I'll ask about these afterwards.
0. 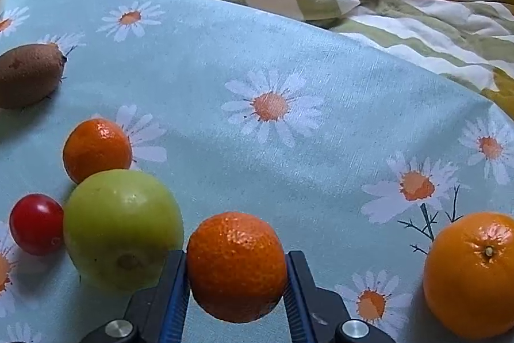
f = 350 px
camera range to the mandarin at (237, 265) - 10 cm
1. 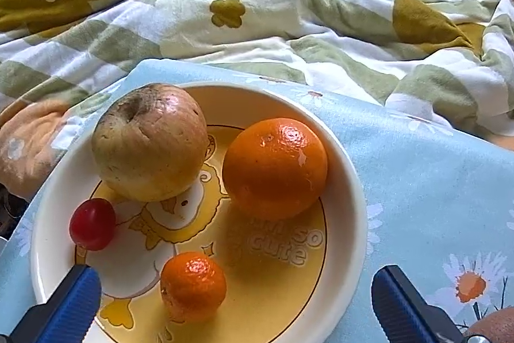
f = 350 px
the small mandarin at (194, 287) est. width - 3 cm
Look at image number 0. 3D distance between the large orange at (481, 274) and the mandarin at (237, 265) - 10 cm
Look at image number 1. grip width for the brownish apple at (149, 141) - 7 cm
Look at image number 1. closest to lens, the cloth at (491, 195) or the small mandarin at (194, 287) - the small mandarin
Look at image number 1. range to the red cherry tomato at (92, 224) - 20 cm
